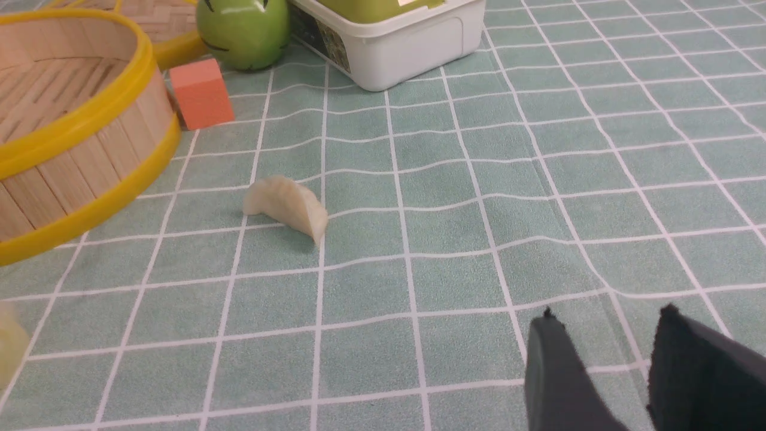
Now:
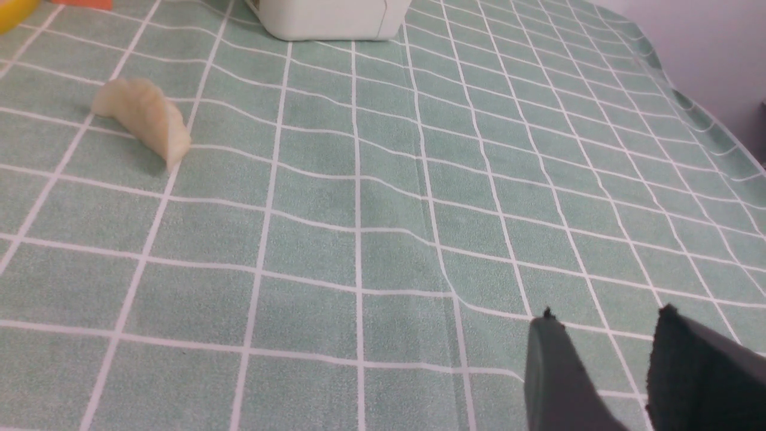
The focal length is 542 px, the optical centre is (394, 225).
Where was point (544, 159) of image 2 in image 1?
[672, 114]
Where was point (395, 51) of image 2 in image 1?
[483, 60]
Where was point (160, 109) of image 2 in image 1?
[295, 196]
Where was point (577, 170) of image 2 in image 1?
[713, 114]
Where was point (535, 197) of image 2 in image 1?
[671, 159]
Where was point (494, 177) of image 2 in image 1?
[621, 152]
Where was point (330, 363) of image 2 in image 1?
[502, 385]
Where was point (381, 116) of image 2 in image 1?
[487, 130]
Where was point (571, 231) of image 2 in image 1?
[723, 183]
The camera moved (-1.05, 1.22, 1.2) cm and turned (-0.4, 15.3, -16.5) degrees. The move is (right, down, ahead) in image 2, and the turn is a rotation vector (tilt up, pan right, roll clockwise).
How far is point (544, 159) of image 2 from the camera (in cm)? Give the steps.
Same point in image 1: (672, 114)
Lens distortion: small
Corrected for the turn = (672, 114) rotated by (0.4, -15.3, 16.5) degrees = (528, 177)
Shift in y = 177 − 159 = 18 px
Pixels from centre = 177 − 225 = -48 px
Depth = (focal length × move down − pixels from centre × move ahead) ÷ shift = (542 × 1.22 − (-48) × 1.2) ÷ 18 = (661.24 − (-57.6)) ÷ 18 = 718.84 ÷ 18 = 39.9 cm
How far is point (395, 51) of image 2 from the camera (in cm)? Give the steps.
Same point in image 1: (483, 60)
Lens distortion: small
Corrected for the turn = (483, 60) rotated by (0.4, -15.3, 16.5) degrees = (382, 70)
Shift in y = 70 − 51 = 19 px
Pixels from centre = 70 − 225 = -155 px
Depth = (focal length × move down − pixels from centre × move ahead) ÷ shift = (542 × 1.22 − (-155) × 1.2) ÷ 19 = (661.24 − (-186)) ÷ 19 = 847.24 ÷ 19 = 44.6 cm
